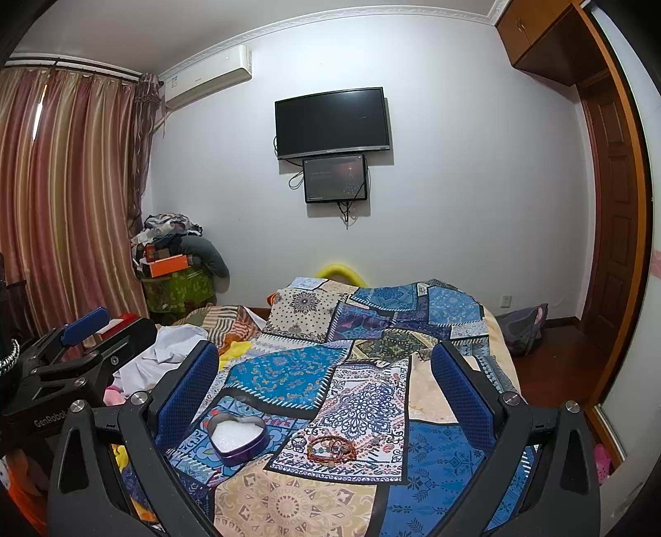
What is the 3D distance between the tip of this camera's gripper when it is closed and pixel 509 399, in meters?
0.093

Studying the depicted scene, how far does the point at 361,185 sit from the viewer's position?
4.856 ft

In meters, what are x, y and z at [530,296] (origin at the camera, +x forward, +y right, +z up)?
(1.439, 1.567, -0.176)

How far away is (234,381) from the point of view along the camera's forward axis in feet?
1.605

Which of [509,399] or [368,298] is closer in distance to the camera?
[509,399]

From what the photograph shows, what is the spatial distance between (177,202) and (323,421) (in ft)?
7.168

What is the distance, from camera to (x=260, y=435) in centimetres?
32.8

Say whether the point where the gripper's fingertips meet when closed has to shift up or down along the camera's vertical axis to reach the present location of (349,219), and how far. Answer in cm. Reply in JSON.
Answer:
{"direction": "up", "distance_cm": 38.9}

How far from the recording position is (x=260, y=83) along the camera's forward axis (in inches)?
58.81

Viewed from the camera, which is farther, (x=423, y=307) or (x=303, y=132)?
(x=303, y=132)

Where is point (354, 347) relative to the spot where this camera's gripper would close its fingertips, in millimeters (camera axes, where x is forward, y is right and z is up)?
(526, 86, -160)

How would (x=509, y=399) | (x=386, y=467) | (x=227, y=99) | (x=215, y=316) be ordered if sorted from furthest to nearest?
1. (x=227, y=99)
2. (x=215, y=316)
3. (x=386, y=467)
4. (x=509, y=399)

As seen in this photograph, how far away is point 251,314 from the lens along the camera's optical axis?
48.64 inches

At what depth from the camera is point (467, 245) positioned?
1.484 m

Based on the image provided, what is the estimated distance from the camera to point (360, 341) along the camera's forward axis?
67.7cm

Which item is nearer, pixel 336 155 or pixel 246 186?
pixel 336 155

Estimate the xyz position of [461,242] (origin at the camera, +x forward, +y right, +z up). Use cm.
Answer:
(149.0, 91.5, 20.4)

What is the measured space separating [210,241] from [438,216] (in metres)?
1.708

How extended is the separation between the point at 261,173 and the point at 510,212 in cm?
176.0

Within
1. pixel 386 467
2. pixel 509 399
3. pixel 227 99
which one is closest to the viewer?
pixel 509 399

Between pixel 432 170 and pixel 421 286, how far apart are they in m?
0.879

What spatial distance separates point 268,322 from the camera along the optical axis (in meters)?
0.871

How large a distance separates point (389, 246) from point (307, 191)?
0.637 meters

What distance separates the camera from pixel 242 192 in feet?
5.753

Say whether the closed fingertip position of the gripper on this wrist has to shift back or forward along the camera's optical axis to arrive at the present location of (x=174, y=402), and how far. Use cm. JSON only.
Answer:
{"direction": "back", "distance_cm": 5.7}

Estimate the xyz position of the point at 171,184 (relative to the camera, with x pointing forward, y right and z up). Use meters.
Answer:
(1.884, -1.338, 0.789)

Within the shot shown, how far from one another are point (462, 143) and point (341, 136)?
79.6cm
